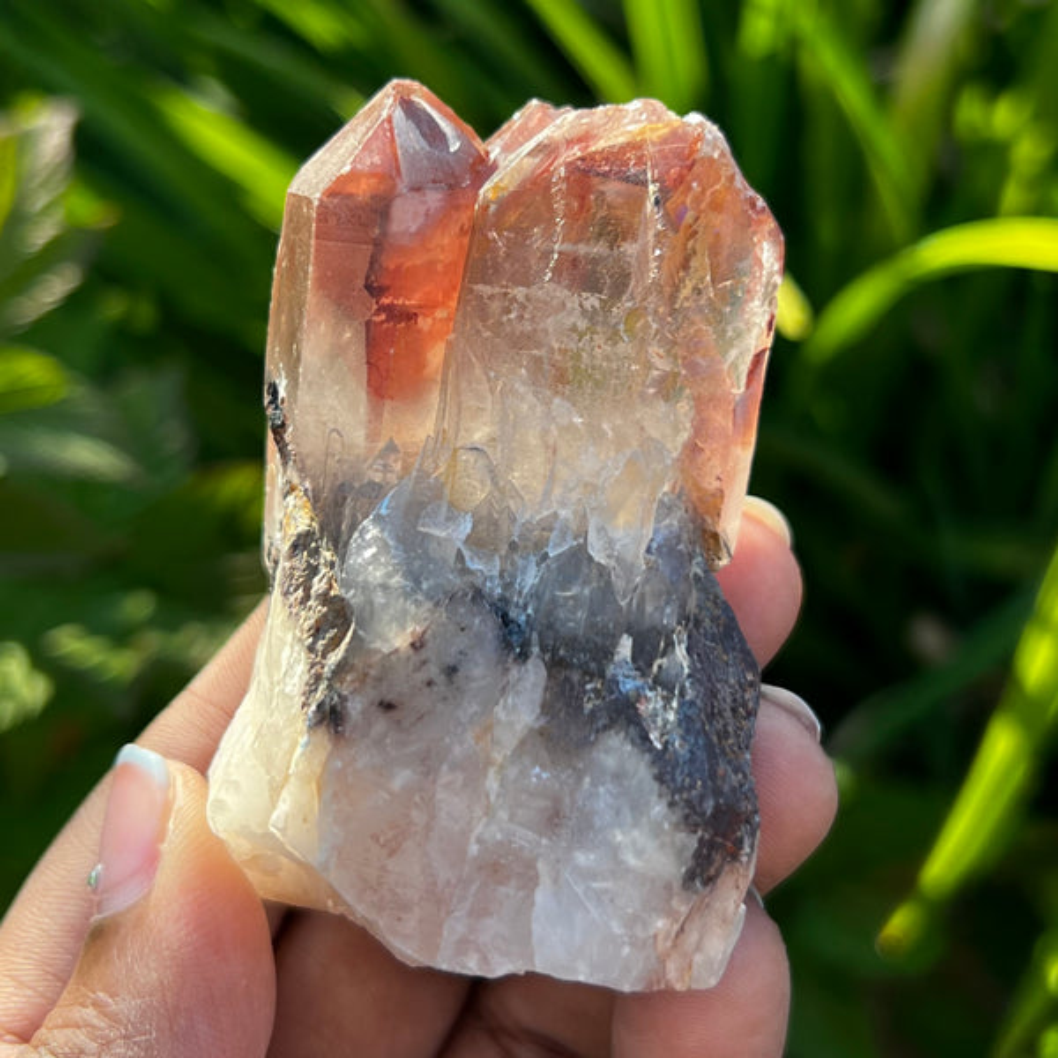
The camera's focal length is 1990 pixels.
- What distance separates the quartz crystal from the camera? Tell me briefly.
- The camera depth at the quartz crystal is 181 millimetres.
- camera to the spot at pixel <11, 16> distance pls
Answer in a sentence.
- In camera coordinates, the spot at pixel <11, 16> has a depth of 265 millimetres.
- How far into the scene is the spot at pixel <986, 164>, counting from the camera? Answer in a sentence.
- The z-distance from the camera to the spot at pixel <986, 164> is 250 millimetres.
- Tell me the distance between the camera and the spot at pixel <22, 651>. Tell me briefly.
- The depth of the spot at pixel <22, 651> is 226 millimetres.
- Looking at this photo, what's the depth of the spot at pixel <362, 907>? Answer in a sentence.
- The camera is separated from the spot at pixel <362, 907> by 175 millimetres.
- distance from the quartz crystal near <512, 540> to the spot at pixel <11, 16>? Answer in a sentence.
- Measured in 3D, the distance from the quartz crystal near <512, 540> to the spot at pixel <11, 16> is 128 millimetres.
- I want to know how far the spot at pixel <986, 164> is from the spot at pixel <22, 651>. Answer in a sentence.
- The spot at pixel <986, 164> and the spot at pixel <22, 651> are 132 millimetres apart.
